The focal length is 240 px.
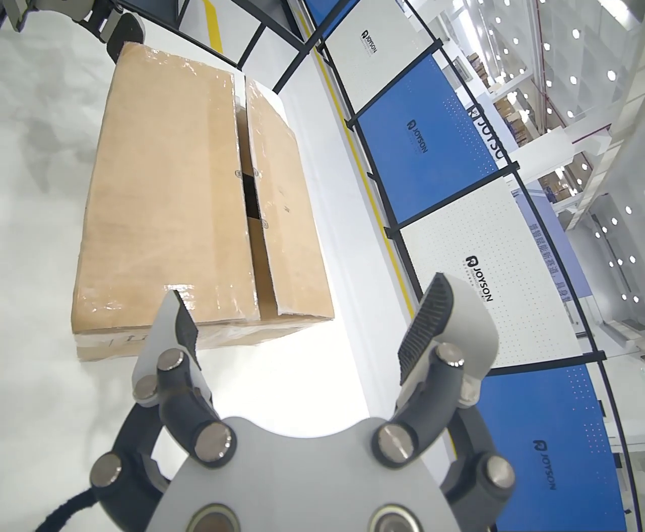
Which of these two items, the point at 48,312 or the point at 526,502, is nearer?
the point at 48,312

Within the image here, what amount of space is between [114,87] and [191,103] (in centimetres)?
7.1

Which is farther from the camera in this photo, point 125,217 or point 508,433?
point 508,433

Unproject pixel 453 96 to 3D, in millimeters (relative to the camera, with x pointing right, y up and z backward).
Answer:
(1246, 1517, -2062)

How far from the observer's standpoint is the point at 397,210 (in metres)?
2.529

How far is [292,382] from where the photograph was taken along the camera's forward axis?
1.421ft

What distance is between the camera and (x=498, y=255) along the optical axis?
75.58 inches

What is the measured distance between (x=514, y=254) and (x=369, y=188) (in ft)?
4.712

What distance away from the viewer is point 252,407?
37.0 centimetres

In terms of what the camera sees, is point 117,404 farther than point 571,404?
No

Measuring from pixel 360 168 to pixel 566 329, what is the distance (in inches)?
87.36

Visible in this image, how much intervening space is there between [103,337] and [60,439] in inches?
5.77

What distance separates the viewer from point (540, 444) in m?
1.613

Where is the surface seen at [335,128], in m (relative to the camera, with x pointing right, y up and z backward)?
(0.227, 1.460, -2.546)

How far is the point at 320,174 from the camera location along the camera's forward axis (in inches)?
80.32

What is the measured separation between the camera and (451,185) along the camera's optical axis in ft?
7.045

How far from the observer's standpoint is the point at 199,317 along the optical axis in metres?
0.199

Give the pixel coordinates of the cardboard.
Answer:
(307, 303)
